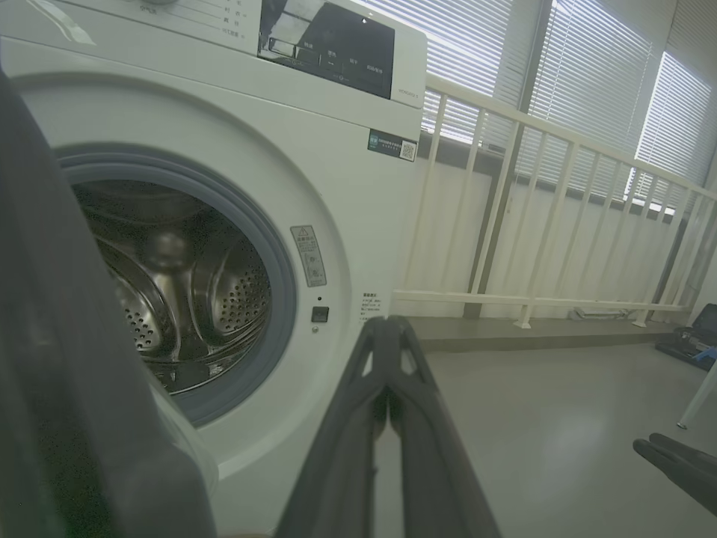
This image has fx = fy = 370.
Q1. Under 2.8 m from the camera, pixel x=561, y=263?
[A] Yes
[B] No
A1. A

Q2. Under 1 m from the camera, pixel x=472, y=239?
[A] Yes
[B] No
A2. B

Q3. Under 1 m from the camera, pixel x=680, y=111?
[A] Yes
[B] No
A3. B

